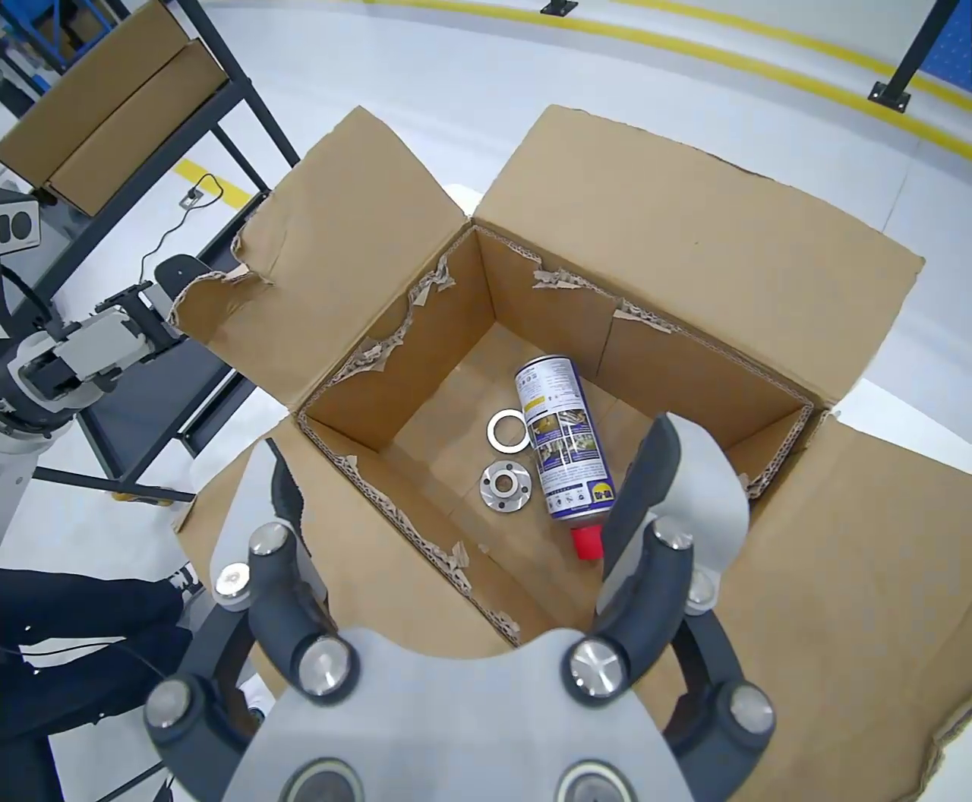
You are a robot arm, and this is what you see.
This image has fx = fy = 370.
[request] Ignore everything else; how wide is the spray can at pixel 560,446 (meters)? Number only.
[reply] 0.062
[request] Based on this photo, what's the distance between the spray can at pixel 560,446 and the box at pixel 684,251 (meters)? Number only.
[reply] 0.188
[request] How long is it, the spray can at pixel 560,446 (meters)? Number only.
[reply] 0.191
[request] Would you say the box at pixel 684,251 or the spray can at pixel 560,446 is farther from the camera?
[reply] spray can
